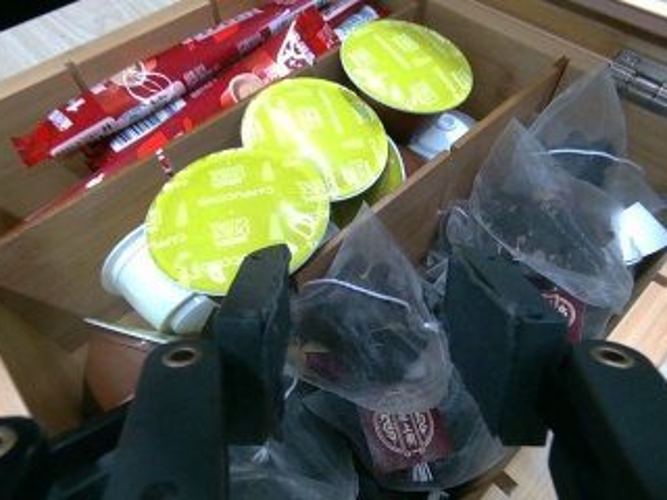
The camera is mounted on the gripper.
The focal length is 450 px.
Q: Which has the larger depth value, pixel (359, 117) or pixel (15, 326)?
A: pixel (359, 117)
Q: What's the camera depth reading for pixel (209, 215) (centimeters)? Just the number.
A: 12.6
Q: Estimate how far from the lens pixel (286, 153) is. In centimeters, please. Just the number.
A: 14.3
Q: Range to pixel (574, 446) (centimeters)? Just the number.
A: 6.2
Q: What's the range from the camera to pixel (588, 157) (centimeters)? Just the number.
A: 15.1
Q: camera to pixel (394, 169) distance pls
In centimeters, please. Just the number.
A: 16.5
